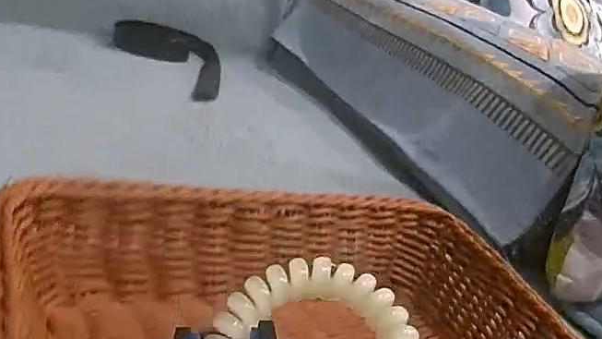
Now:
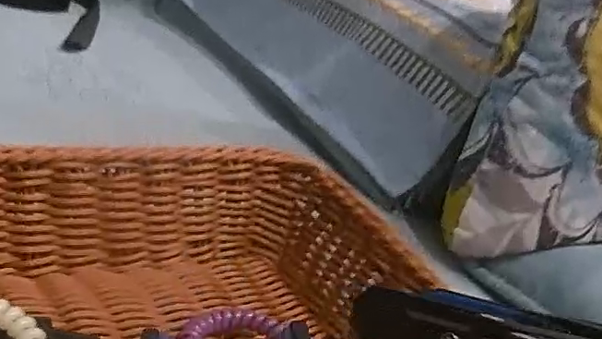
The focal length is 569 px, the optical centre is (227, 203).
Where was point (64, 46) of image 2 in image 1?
[194, 96]
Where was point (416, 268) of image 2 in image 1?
[536, 302]
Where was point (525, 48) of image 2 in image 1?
out of view
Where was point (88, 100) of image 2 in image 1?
[226, 148]
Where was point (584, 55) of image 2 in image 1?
out of view
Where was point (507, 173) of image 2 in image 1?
out of view
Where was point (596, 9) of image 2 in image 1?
out of view
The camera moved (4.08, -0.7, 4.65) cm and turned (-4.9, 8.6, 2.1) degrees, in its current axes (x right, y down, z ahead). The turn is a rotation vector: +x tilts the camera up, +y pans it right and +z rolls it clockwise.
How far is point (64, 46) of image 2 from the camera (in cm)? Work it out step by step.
Match in image 1: (194, 96)
Lens distortion: too large to triangulate
Estimated depth: about 64.6 cm
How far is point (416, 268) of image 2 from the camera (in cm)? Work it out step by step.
Match in image 1: (536, 302)
Lens distortion: too large to triangulate
Estimated depth: about 26.9 cm
